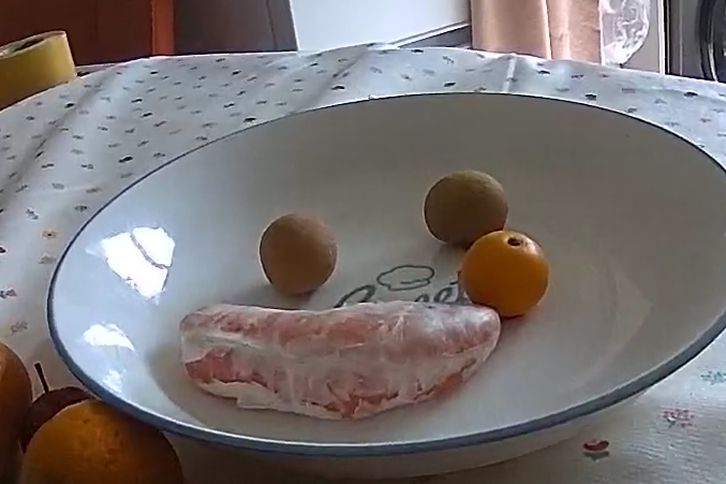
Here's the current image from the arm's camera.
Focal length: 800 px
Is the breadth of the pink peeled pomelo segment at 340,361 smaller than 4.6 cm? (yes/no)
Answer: Yes.
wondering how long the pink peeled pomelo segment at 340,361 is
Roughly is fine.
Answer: Roughly 8 cm.
